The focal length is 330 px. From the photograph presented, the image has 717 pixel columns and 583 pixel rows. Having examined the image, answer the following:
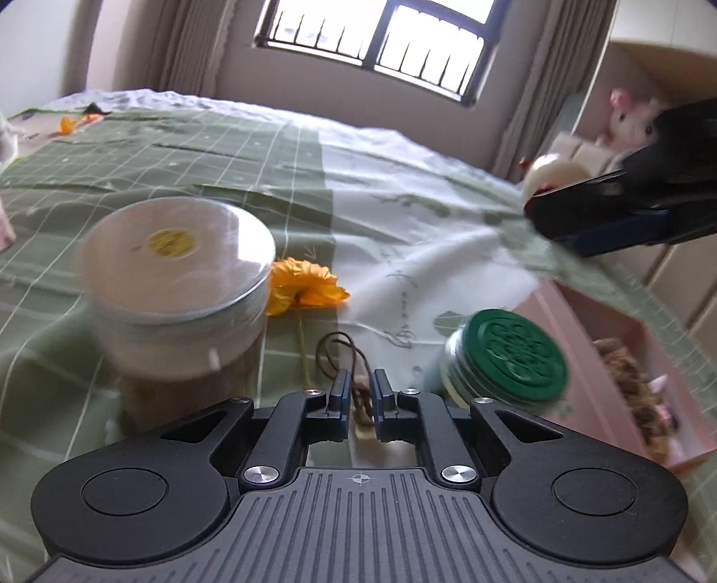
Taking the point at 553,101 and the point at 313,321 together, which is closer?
the point at 313,321

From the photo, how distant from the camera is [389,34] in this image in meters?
1.555

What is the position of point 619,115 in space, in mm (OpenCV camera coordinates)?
(1070, -741, 905)

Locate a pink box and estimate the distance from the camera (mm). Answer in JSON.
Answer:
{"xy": [589, 380], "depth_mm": 186}

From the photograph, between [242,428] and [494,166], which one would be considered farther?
[494,166]

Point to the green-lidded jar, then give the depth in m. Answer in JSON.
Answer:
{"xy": [506, 358], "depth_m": 0.147}

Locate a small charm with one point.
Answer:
(360, 404)

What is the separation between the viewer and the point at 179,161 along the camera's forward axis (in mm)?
396

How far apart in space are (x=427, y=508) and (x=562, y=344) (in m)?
0.225

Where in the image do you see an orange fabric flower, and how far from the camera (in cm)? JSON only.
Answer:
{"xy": [305, 287], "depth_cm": 23.5}

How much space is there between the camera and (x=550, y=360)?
0.152 metres

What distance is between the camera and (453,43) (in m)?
1.576

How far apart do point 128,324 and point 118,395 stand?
0.102 metres

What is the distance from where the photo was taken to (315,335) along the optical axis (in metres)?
0.223

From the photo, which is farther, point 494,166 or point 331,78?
point 494,166

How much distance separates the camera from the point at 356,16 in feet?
4.844

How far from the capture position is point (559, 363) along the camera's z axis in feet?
0.498

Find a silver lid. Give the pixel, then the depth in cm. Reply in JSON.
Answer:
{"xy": [179, 278], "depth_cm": 9.1}

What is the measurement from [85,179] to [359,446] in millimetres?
421

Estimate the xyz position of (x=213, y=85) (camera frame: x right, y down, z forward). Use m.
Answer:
(-0.857, -1.223, 1.524)

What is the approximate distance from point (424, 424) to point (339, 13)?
220.5cm

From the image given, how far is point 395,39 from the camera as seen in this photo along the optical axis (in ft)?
5.159
